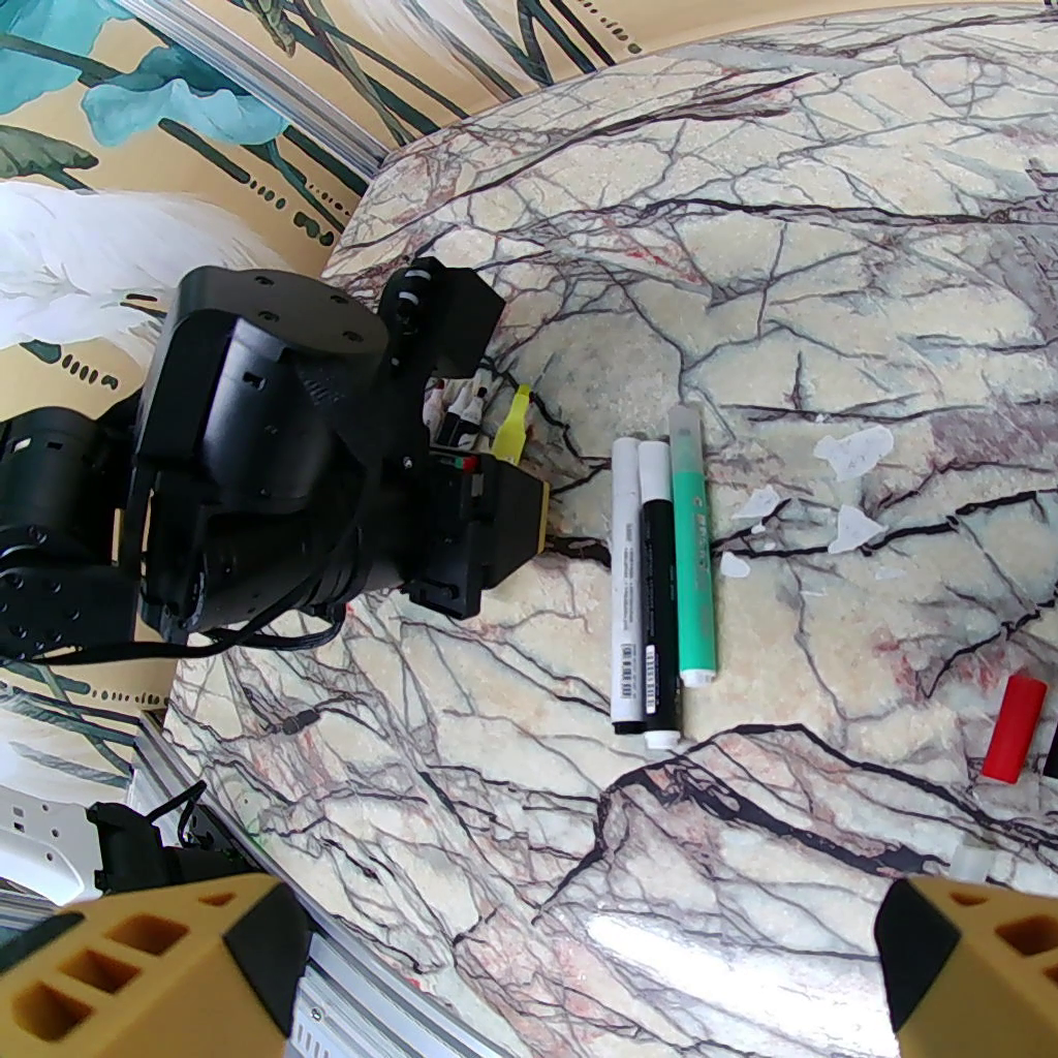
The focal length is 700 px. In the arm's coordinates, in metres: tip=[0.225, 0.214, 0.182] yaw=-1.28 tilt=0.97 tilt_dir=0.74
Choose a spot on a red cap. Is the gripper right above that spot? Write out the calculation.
Red cap: pixel (1021, 707)
Going straight down, the gripper lands at: (867, 807)
Error right in the image ≈ 0.064 m
Error up in the image ≈ 0.029 m
Image right, in the arm's axes = (cos(yaw), sin(yaw)) = (cos(-1.28), sin(-1.28)) = (0.287, -0.958)
Image up, in the arm's axes = (-sin(yaw), cos(yaw)) = (0.958, 0.287)
Move = error right × image right + error up × image up = 0.064 × (0.287, -0.958) + 0.029 × (0.958, 0.287) = (0.046, -0.053) m
New position = tip + move = (0.225, 0.214) + (0.046, -0.053) = (0.271, 0.161) m
Distance to move = √(0.046² + (-0.053)²) = 0.070 m
Lined up (within 0.02 m)? 0.070 ≥ 0.02, so no
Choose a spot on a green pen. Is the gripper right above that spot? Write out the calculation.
Green pen: pixel (695, 608)
Going straight down, the gripper lands at: (867, 807)
Error right in the image ≈ -0.066 m
Error up in the image ≈ 0.090 m
Image right, in the arm's axes = (cos(yaw), sin(yaw)) = (cos(-1.28), sin(-1.28)) = (0.287, -0.958)
Image up, in the arm's axes = (-sin(yaw), cos(yaw)) = (0.958, 0.287)
Move = error right × image right + error up × image up = -0.066 × (0.287, -0.958) + 0.090 × (0.958, 0.287) = (0.067, 0.089) m
New position = tip + move = (0.225, 0.214) + (0.067, 0.089) = (0.292, 0.303) m
Distance to move = √(0.067² + 0.089²) = 0.111 m
Lined up (within 0.02 m)? 0.111 ≥ 0.02, so no
